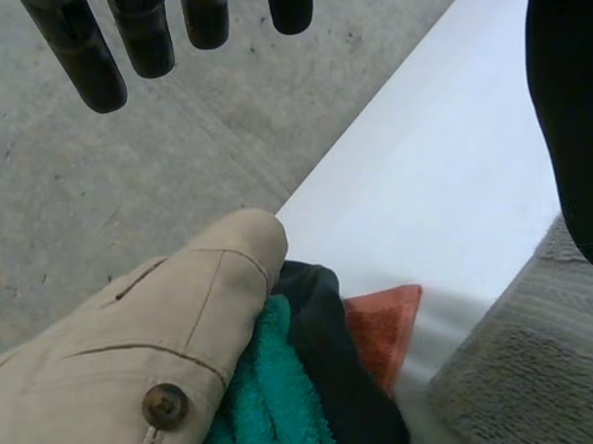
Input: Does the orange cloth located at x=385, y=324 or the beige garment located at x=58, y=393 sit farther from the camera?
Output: The orange cloth is farther.
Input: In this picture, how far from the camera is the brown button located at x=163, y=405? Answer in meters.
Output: Approximately 0.173 m.
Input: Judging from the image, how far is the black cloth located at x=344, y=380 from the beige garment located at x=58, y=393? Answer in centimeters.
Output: It comes to 11.1 cm.
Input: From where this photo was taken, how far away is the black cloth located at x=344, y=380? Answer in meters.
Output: It's about 0.217 m away.
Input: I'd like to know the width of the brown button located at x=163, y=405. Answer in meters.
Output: Close to 0.016 m.
